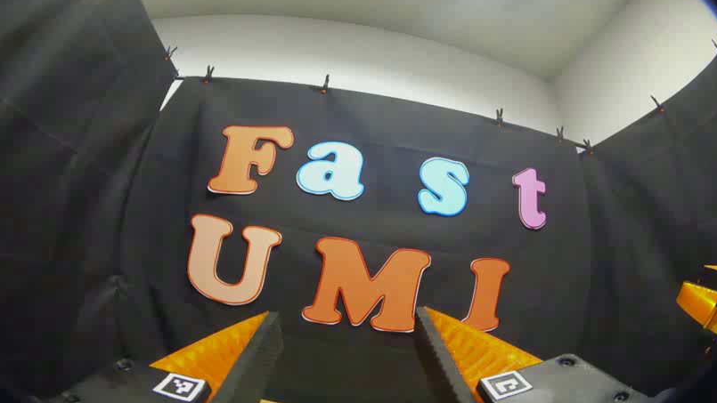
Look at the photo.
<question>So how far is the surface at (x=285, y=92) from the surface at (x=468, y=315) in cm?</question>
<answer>About 110.1 cm, straight-line.</answer>
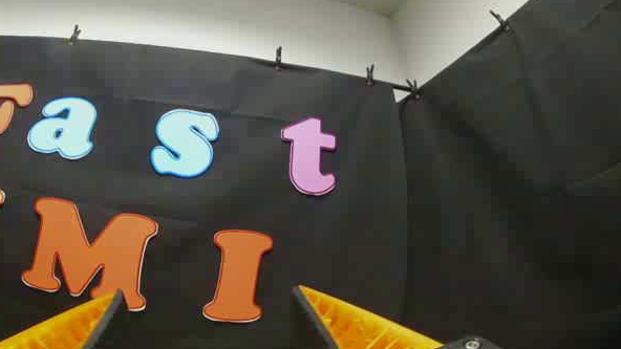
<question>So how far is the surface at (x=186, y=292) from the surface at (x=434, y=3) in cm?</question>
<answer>About 229.5 cm, straight-line.</answer>
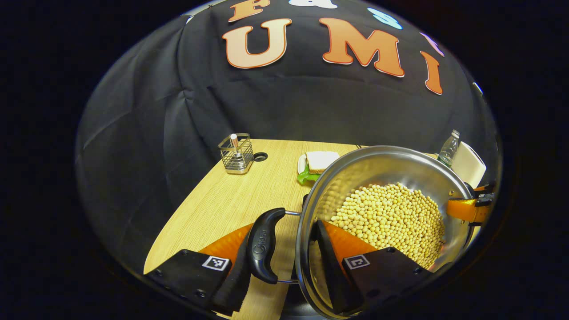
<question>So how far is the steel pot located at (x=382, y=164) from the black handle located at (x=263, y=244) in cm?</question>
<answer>About 18.7 cm, straight-line.</answer>
